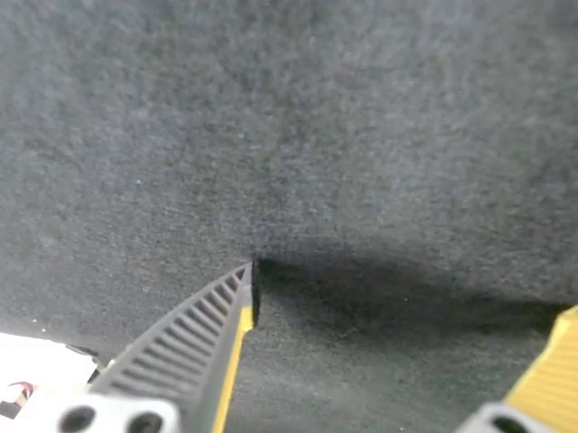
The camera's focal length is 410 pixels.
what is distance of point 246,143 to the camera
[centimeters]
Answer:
~11.6cm
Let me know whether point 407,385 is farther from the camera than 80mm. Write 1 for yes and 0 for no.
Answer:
1
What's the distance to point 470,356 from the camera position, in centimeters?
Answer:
~16.3cm
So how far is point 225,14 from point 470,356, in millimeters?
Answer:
~151mm
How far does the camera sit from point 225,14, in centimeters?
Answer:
~9.1cm
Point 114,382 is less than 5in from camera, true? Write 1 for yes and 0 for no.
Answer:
1
